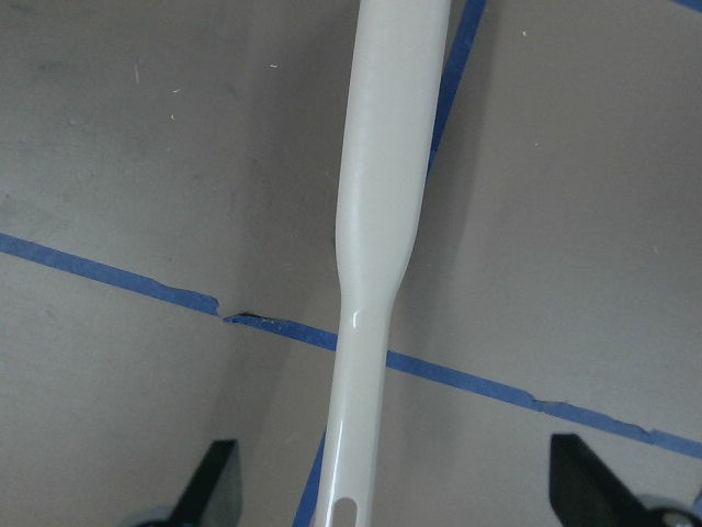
- forward distance from fingertips along the approach axis to the brush handle at (400,35) (cm): 7.2
- claw alignment to the brush handle at (400,35) (cm): right: 0.8; up: 14.9
